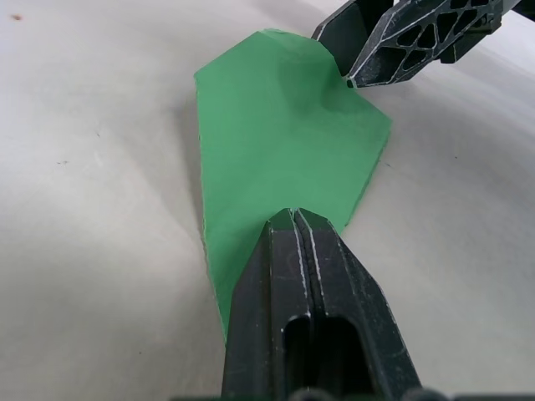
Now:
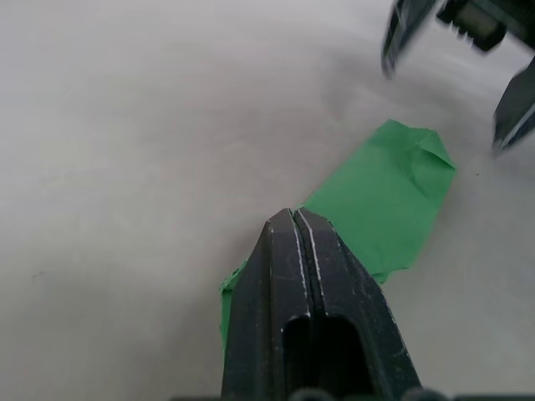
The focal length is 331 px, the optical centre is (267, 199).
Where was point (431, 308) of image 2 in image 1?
[403, 252]
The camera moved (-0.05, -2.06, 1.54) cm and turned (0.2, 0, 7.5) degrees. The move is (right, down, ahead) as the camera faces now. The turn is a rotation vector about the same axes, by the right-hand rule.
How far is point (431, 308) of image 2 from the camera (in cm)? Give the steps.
In image 1: (403, 252)
Lens distortion: small
Without the rotation = (403, 252) rotated by (-0.2, 0, -7.5) degrees = (409, 235)
Disparity in y = 235 - 308 = -73 px
Pixels from centre = 235 - 199 = 36 px
Depth = (focal length × move down - pixels from centre × move ahead) / disparity = (331 × (-2.06) - 36 × 1.54) / (-73) = (-681.86 - 55.44) / (-73) = -737.3 / (-73) = 10.1 cm
